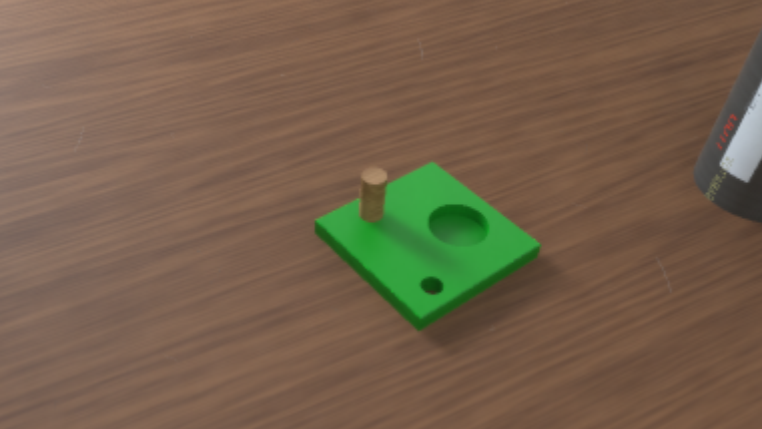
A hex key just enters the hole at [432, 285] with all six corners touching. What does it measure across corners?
approximately 0.010m
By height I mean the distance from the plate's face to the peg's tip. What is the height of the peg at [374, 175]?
approximately 0.023m
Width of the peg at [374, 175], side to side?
approximately 0.011m
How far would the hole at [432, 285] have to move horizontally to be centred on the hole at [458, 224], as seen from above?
approximately 0.040m
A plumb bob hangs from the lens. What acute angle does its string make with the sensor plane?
approximately 43°
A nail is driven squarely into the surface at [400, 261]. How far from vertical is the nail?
approximately 0°
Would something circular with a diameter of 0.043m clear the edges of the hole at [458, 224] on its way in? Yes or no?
no
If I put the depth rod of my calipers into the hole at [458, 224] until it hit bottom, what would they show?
approximately 0.007m
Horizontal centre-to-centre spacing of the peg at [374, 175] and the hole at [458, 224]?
approximately 0.040m
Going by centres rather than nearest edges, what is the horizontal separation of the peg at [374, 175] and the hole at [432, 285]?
approximately 0.050m
